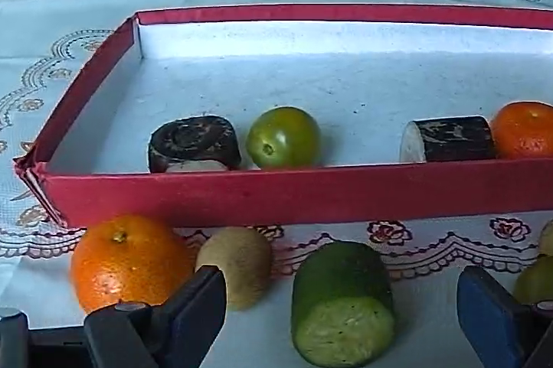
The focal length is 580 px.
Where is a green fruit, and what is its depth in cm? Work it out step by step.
Position in the image: (282, 136)
Endpoints: (246, 138), (320, 135)
Span in pixels = √((320 - 246)² + (138 - 135)²) = 74 px
Physical span ≈ 3.3 cm
Distance = focal length · physical span / span in pixels = 580 · 3.3 / 74 = 25.9 cm
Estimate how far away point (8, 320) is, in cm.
8.6
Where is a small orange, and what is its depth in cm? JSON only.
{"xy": [129, 257], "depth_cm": 17.4}
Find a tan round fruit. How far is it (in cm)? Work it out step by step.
Position in the image: (240, 253)
Endpoints: (215, 233), (263, 293)
Span in pixels = √((263 - 215)² + (293 - 233)²) = 77 px
Physical span ≈ 2.7 cm
Distance = focal length · physical span / span in pixels = 580 · 2.7 / 77 = 20.3 cm
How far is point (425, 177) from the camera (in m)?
0.226
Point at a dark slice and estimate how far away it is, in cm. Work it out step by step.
Position in the image: (193, 139)
Endpoints: (149, 146), (237, 141)
Span in pixels = √((237 - 149)² + (146 - 141)²) = 88 px
Physical span ≈ 4.0 cm
Distance = focal length · physical span / span in pixels = 580 · 4.0 / 88 = 26.4 cm
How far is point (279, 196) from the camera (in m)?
0.224
